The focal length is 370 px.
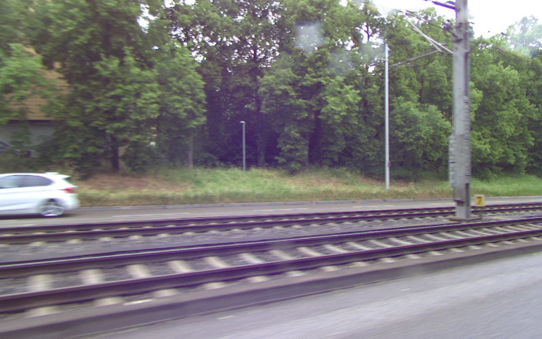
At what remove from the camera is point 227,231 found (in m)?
9.10

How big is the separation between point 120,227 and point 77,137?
12028 mm

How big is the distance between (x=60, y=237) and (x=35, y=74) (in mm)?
10763

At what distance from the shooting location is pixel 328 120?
1103 inches

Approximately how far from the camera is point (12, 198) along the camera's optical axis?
12.3 meters

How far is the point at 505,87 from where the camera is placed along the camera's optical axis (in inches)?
1543

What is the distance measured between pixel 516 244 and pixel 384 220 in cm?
469

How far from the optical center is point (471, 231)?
32.9 feet

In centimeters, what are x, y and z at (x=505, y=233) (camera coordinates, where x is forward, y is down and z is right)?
(919, 145, 556)

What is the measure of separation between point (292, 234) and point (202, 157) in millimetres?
24949

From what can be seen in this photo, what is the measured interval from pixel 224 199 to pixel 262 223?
9538 mm

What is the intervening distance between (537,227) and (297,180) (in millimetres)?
15828

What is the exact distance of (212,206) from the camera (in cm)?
1702

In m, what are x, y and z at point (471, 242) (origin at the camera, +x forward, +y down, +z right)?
(7.98, 1.45, 4.14)

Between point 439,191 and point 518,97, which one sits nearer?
point 439,191

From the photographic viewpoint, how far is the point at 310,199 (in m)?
22.6

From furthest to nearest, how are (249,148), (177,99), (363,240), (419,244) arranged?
(249,148), (177,99), (363,240), (419,244)

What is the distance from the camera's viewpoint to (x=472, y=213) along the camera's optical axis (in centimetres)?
1494

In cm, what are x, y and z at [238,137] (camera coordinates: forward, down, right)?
(3482, -284, -303)

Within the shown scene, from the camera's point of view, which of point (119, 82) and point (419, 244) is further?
point (119, 82)

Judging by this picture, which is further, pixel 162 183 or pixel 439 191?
pixel 439 191

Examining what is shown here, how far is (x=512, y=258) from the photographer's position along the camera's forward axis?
694 cm

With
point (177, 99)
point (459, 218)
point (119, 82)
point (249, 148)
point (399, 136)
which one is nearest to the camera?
point (459, 218)
